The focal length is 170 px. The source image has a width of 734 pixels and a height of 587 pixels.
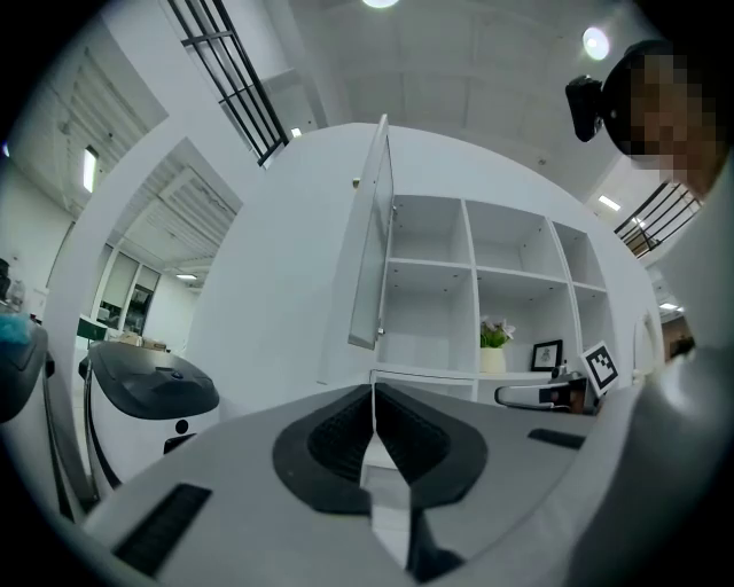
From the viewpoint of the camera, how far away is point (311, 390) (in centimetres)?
66.1

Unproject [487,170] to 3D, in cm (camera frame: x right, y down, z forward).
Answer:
(89.5, -95.1, 99.5)

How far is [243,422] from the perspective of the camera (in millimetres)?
54

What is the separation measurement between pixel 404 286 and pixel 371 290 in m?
0.372

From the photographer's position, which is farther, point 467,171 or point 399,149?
point 399,149

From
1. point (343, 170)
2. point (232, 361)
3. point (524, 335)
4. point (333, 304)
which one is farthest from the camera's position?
point (343, 170)

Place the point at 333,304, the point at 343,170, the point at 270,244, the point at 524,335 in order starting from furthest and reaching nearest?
the point at 343,170 > the point at 270,244 > the point at 524,335 > the point at 333,304

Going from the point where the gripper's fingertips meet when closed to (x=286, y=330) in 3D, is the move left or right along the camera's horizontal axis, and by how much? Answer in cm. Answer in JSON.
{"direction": "left", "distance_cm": 41.0}

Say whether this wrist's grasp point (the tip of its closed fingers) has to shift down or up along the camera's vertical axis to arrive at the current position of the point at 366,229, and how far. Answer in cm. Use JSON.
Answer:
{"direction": "up", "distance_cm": 15.7}

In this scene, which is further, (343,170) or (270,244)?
(343,170)

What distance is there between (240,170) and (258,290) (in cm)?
121.8

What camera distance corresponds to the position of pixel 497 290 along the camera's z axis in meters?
0.573

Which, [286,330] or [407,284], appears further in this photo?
[286,330]

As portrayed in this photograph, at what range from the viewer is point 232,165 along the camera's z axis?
1024 mm

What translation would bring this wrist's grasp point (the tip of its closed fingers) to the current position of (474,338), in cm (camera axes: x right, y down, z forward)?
(27.2, 6.5, 30.8)

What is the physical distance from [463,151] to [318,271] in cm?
154.1

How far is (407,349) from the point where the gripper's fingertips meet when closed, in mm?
583

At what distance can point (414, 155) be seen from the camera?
1131 millimetres

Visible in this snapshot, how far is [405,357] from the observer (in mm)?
644

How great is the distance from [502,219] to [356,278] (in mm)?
767

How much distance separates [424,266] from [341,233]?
580mm

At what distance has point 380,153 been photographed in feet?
1.067

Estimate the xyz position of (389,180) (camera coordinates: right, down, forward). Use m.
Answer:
(0.060, -0.357, 0.480)

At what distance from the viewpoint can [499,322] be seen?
489 mm

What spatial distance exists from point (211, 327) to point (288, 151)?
6.378 ft

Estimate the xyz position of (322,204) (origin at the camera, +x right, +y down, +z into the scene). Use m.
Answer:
(-0.310, -0.595, 1.040)

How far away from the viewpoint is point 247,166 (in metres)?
1.169
